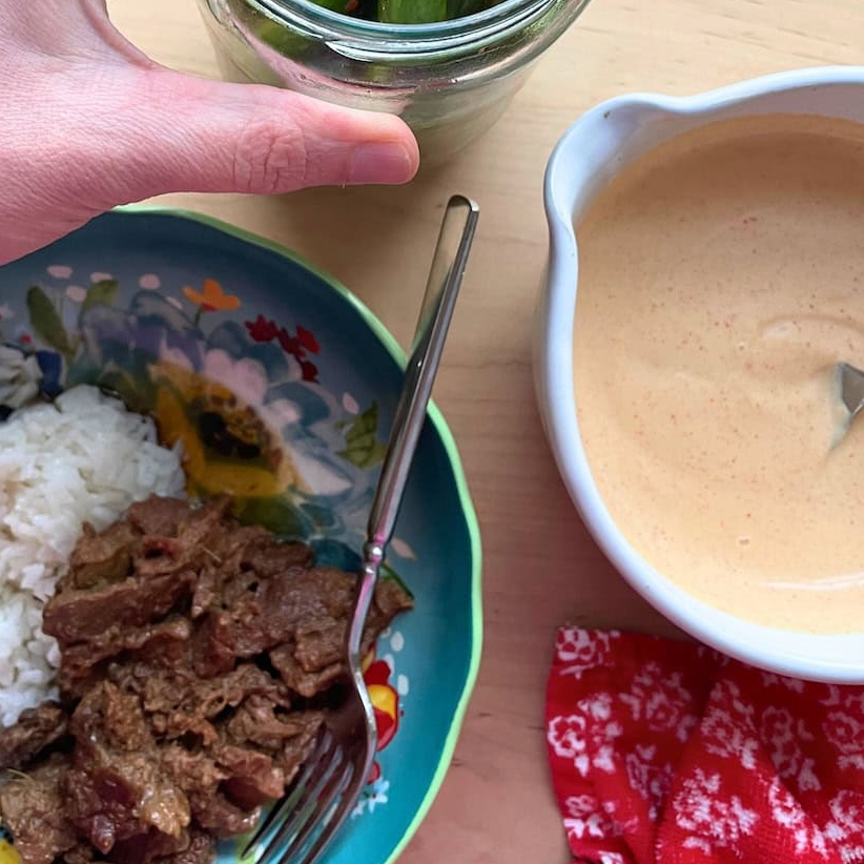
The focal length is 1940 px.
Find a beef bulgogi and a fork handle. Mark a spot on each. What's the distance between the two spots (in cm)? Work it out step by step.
Beef bulgogi: pixel (172, 701), depth ≈ 48.4 cm
Fork handle: pixel (414, 393), depth ≈ 46.9 cm
Gap across the image ≈ 9.8 cm
Depth gap = 48.4 − 46.9 = 1.5 cm
Distance = √(gap across the image² + depth gap²) = √(9.8² + 1.5²) = 9.9 cm
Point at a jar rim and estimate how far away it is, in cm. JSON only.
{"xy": [451, 28], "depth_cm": 38.7}
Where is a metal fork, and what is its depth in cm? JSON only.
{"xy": [351, 717], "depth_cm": 48.2}
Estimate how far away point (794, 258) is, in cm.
49.4
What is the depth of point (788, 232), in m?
0.496
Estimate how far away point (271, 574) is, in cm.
49.6
